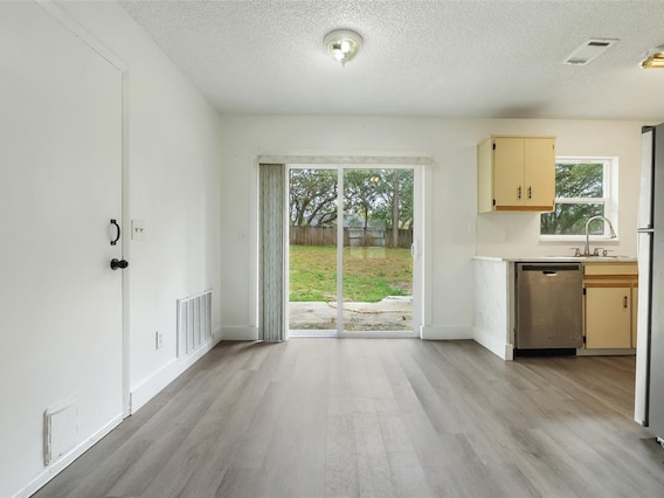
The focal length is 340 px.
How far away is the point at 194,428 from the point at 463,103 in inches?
139

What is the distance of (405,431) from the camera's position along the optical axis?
183cm

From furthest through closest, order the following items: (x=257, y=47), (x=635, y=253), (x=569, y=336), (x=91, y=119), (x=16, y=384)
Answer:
1. (x=635, y=253)
2. (x=569, y=336)
3. (x=257, y=47)
4. (x=91, y=119)
5. (x=16, y=384)

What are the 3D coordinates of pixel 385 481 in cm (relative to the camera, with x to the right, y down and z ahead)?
(23, 100, 145)

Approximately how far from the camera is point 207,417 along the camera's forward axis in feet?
6.71

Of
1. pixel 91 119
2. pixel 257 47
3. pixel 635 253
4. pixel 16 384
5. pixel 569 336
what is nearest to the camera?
pixel 16 384

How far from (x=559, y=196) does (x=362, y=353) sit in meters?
2.88

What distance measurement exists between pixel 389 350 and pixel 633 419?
1.87 metres

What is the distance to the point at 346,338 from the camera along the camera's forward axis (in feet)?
12.4

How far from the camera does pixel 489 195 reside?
3.44 metres

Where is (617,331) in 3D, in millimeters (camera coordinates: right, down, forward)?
(2728, 784, 3077)

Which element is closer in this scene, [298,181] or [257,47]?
[257,47]

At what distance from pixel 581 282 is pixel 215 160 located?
385 centimetres

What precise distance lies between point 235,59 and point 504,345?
3.35 meters

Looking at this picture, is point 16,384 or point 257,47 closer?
point 16,384

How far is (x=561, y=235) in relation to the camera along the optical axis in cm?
375

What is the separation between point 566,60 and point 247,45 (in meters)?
2.40

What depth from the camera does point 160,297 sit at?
2.50m

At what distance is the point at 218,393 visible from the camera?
94.3 inches

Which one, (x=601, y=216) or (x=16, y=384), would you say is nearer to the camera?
(x=16, y=384)

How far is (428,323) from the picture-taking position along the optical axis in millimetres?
3723

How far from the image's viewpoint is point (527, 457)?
158 cm

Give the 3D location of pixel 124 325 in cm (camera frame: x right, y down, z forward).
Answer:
(-124, 46, 209)
